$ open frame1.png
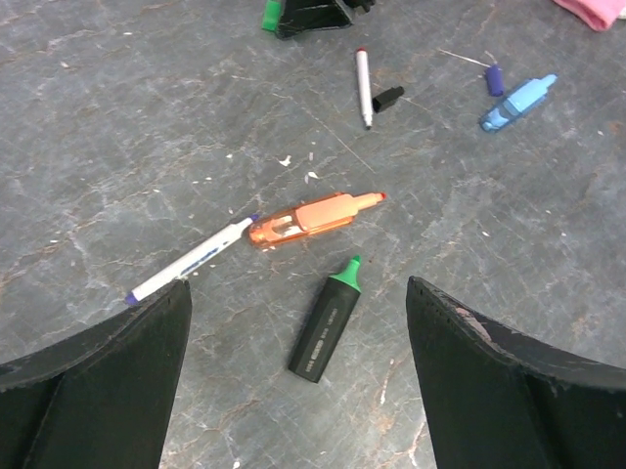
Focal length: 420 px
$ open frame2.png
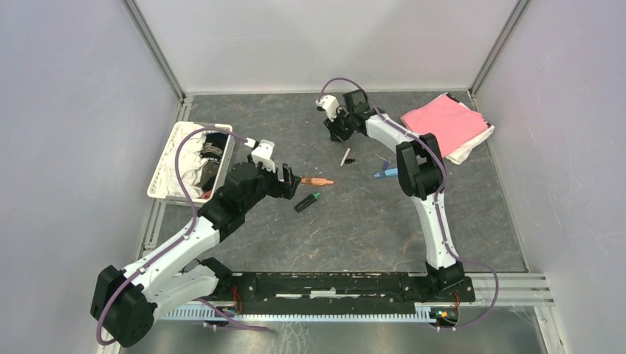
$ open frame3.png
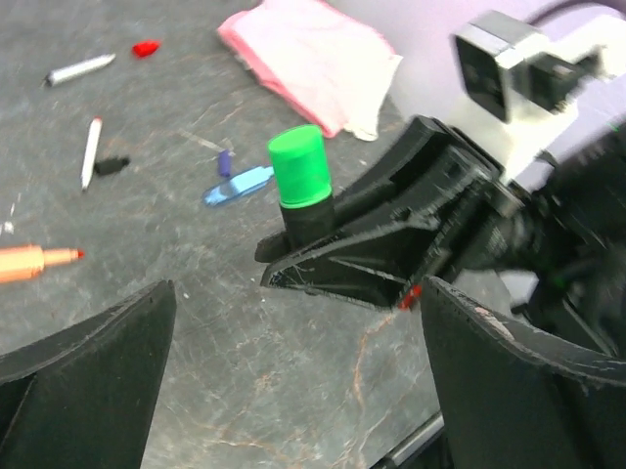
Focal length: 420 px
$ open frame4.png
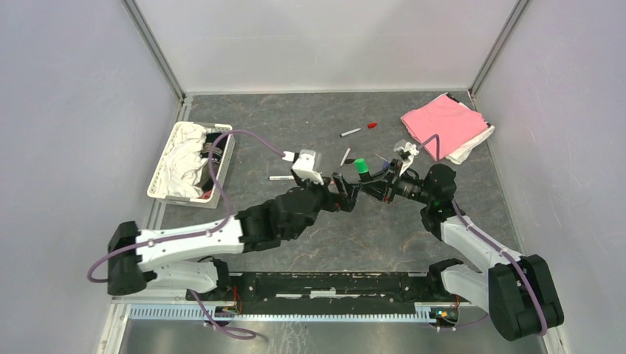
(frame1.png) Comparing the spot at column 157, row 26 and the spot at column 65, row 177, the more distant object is the spot at column 157, row 26.
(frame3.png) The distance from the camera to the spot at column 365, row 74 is sixty-five centimetres.
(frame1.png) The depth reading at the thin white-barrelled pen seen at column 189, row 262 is thirty centimetres.
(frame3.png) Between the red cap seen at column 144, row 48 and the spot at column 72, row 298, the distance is thirty-one centimetres.
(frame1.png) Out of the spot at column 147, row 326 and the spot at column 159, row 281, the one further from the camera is the spot at column 159, row 281.
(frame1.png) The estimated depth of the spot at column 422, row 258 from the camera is thirty-five centimetres.
